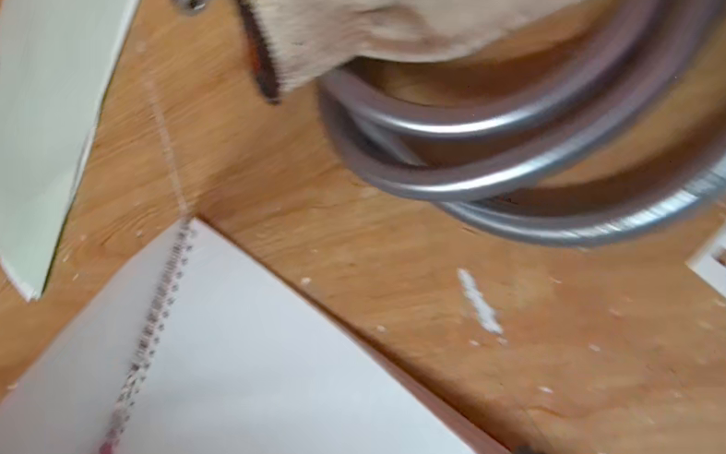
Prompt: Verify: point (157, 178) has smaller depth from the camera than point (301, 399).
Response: No.

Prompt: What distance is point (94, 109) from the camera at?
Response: About 42.1 cm.

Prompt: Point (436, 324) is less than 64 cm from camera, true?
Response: Yes.

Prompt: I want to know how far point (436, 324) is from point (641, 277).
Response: About 8.4 cm.

